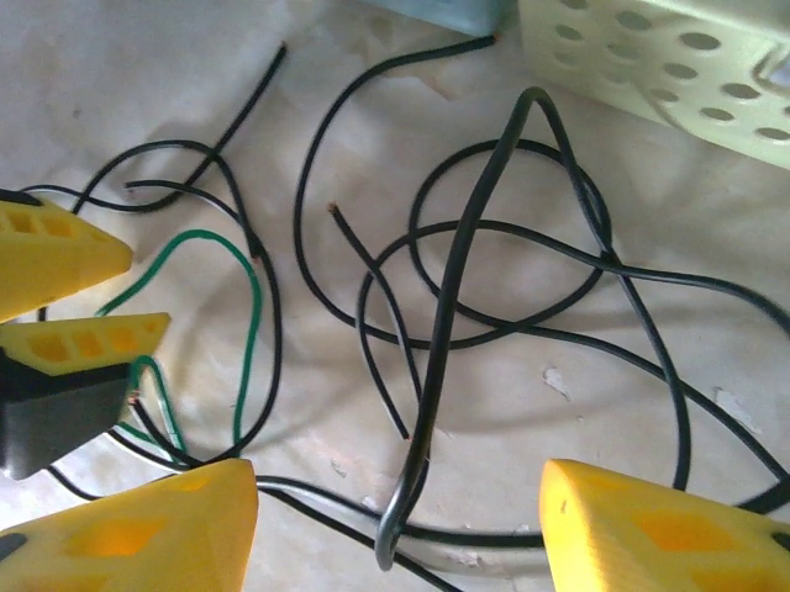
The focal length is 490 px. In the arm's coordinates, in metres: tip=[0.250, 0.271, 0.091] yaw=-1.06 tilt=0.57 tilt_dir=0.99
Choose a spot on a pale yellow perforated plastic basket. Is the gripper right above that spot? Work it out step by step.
Pale yellow perforated plastic basket: pixel (700, 67)
Spot straight below the gripper: (460, 412)
Gap right in the picture ≈ 0.063 m
Gap up in the picture ≈ 0.091 m
Picture right, in the arm's axes = (cos(yaw), sin(yaw)) = (cos(-1.06), sin(-1.06)) = (0.489, -0.872)
Picture up, in the arm's axes = (-sin(yaw), cos(yaw)) = (0.872, 0.489)
Move = gap right · picture right + gap up · picture up = 0.063 · (0.489, -0.872) + 0.091 · (0.872, 0.489) = (0.110, -0.010) m
New position = tip + move = (0.250, 0.271) + (0.110, -0.010) = (0.360, 0.261) m
Length of the move = √(0.110² + (-0.010)²) = 0.110 m
Lined up (within 0.02 m)? 0.110 ≥ 0.02, so no
